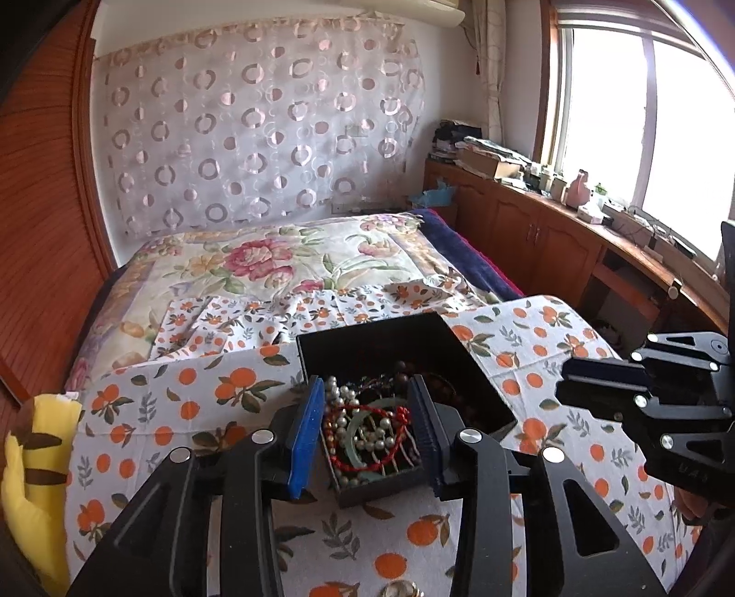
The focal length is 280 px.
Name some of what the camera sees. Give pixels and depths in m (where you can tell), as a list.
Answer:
- bright window (643, 120)
- bed (285, 267): 0.948 m
- circle-patterned sheer curtain (257, 124): 1.435 m

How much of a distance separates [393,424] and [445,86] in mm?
2389

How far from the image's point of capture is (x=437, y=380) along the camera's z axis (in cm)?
23.8

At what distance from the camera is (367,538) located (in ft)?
0.486

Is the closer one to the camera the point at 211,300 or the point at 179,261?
the point at 211,300

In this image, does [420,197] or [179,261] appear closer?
[179,261]

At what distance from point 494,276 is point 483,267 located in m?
0.064

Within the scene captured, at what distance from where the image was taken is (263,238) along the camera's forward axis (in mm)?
1119

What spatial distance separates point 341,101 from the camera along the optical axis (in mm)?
1515

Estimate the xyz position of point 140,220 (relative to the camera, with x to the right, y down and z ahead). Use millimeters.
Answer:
(-1601, -655, 1444)

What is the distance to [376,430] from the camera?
0.655ft

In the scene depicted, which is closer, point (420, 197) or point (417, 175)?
point (420, 197)

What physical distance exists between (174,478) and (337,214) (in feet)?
7.033

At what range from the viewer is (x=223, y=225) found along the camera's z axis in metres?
1.759

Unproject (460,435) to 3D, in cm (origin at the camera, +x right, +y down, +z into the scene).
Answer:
(2.8, 3.6, 7.5)

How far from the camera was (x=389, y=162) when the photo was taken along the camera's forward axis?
1.877 metres

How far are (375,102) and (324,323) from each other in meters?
1.723

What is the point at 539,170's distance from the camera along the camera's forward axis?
4.586 feet
